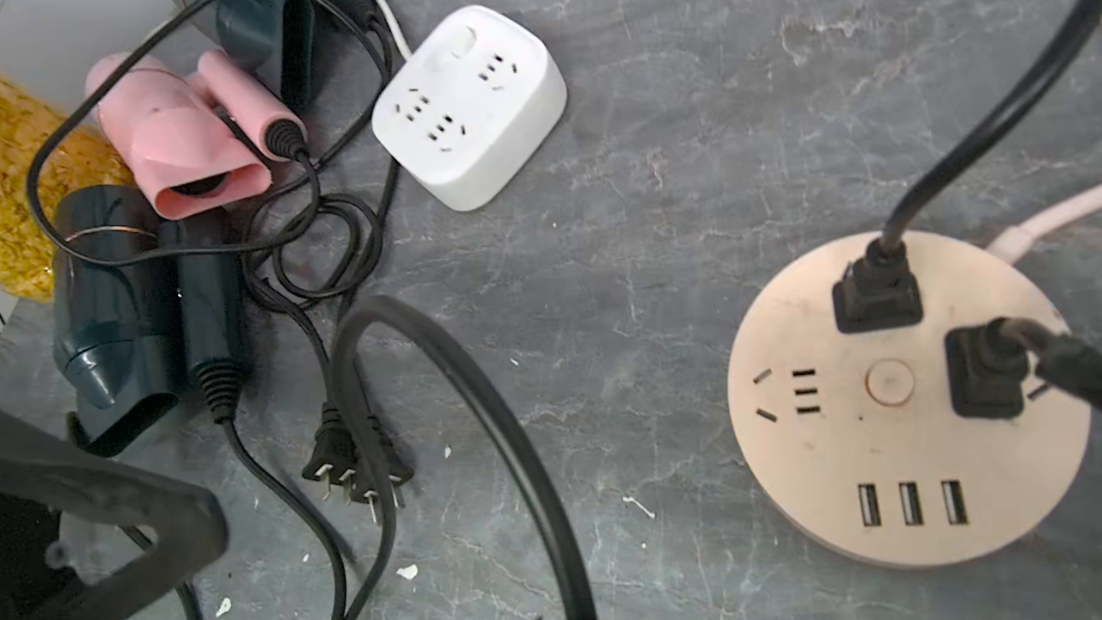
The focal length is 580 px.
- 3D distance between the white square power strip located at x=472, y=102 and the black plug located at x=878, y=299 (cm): 23.0
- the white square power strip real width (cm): 9.6
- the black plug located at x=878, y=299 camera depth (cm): 18.6
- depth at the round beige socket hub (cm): 18.5
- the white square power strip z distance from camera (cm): 31.4
